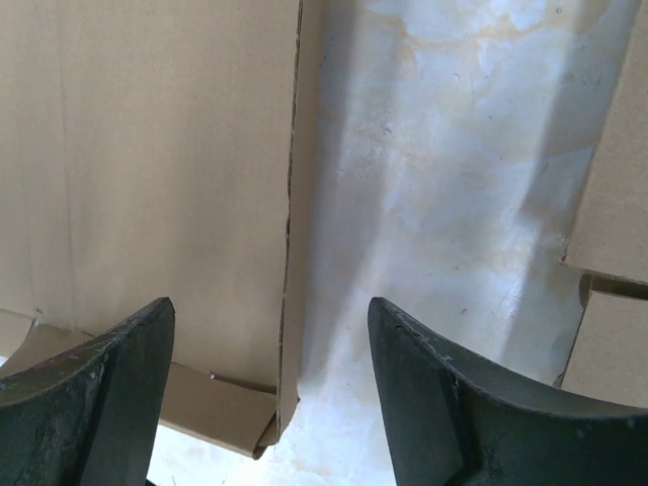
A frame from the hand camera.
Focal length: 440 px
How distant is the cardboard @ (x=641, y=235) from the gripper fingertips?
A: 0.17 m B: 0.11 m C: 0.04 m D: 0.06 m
B

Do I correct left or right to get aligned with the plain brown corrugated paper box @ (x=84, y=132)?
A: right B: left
B

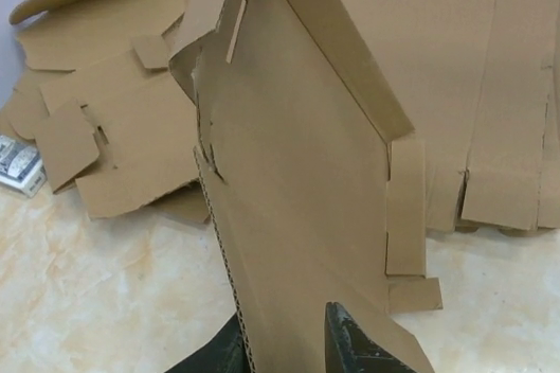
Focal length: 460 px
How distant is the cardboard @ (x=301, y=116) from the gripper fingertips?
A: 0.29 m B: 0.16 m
B

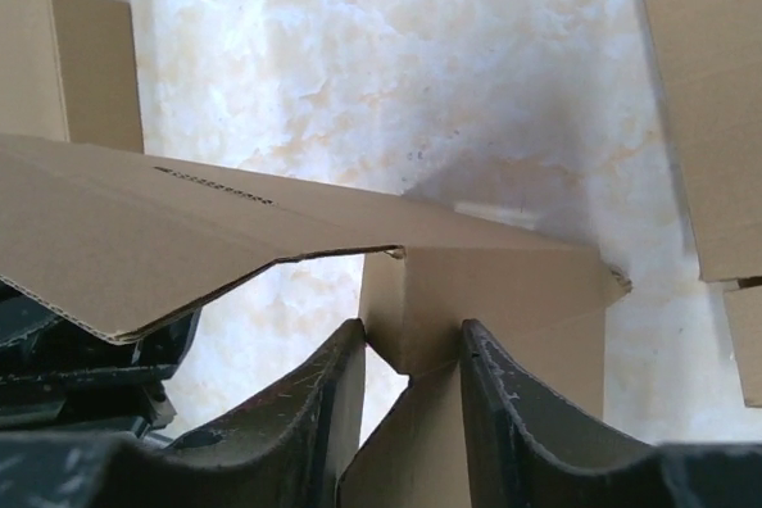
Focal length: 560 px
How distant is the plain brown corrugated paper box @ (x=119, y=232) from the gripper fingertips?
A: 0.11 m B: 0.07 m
B

